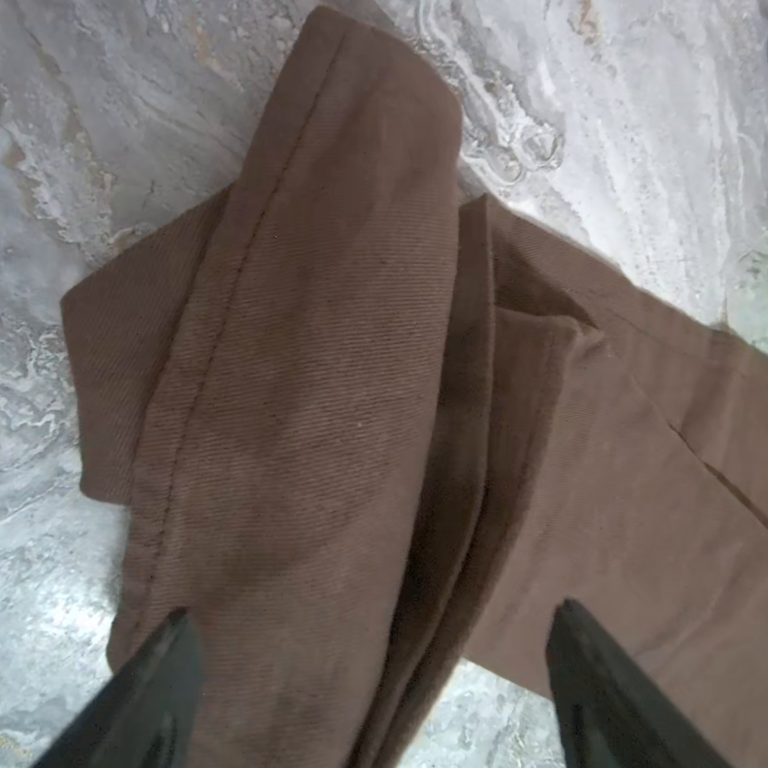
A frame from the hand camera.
### Left or right of the gripper: the cloth at [411, 434]? Reply in plain English.
Confirmed: right.

### how far is the cloth at [411, 434] in front of gripper along the direction its pointing
Reply in plain English.
About 6.9 centimeters, forward only.

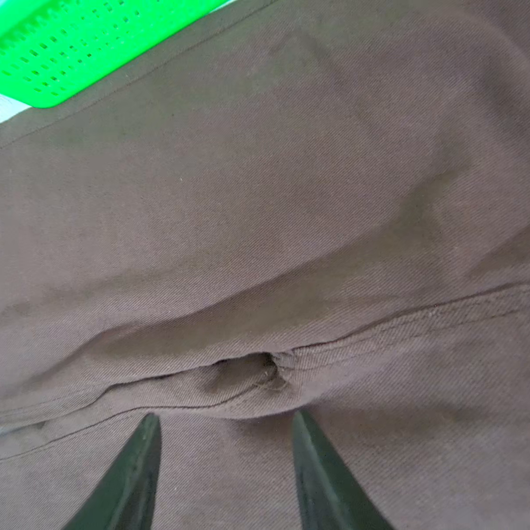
### Left or right of the gripper: the green basket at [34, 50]? Reply in plain English.
Confirmed: left.

### how far is the green basket in front of gripper along the direction its pointing
Reply in plain English.
About 13.8 centimeters, forward only.

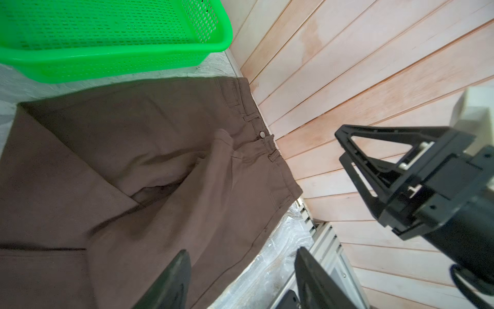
### Left or right of the gripper: the cloth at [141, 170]? Reply in plain English.
Confirmed: left.

### how far is the cloth in front of gripper along the direction its pointing
Reply in plain English.
About 18.3 centimeters, forward only.

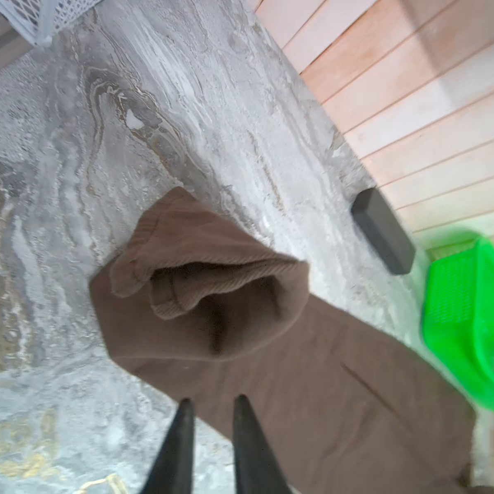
### Left or right of the gripper: the cloth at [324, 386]? Reply in plain English.
Confirmed: right.

### how far is the cloth in front of gripper along the direction its pointing
Reply in plain English.
About 20.3 centimeters, forward only.

